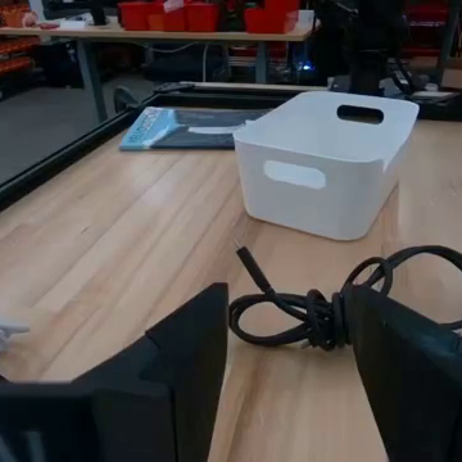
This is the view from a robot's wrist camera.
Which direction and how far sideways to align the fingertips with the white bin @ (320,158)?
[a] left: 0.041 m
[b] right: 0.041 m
[b]
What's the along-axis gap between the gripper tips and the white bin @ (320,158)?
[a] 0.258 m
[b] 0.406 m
[a]
